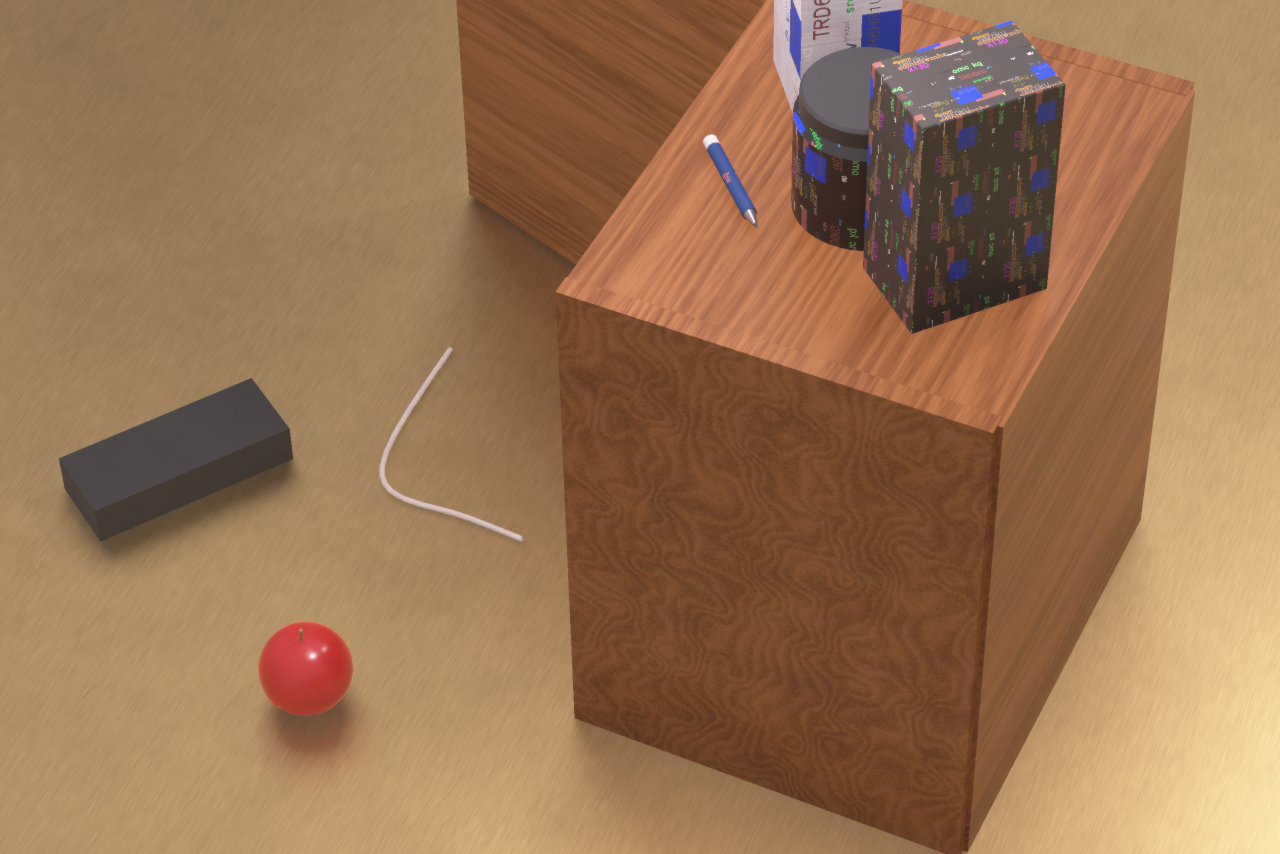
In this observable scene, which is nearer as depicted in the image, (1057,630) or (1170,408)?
(1057,630)

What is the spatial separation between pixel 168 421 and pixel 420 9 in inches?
21.33

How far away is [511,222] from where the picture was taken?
278.2cm

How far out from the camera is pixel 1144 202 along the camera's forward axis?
2.221 m

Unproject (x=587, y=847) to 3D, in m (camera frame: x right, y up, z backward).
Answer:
(-0.035, -0.280, -2.347)

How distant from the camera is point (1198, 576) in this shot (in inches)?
98.75

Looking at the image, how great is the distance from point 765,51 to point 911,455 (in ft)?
1.116

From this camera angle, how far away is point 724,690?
232.8 centimetres

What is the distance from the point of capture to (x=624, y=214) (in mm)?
2185

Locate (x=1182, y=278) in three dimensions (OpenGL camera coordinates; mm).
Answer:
(420, 115, -2725)

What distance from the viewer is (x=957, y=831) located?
7.602 feet

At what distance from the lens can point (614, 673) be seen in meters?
2.370

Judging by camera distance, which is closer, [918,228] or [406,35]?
[918,228]

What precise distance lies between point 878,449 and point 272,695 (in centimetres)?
52.5

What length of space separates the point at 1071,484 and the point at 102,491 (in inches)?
28.16

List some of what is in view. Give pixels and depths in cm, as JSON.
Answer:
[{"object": "box", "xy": [961, 175], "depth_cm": 203.0}, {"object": "pen", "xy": [730, 179], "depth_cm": 219.3}]

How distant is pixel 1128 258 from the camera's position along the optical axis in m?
2.229

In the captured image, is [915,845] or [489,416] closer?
[915,845]
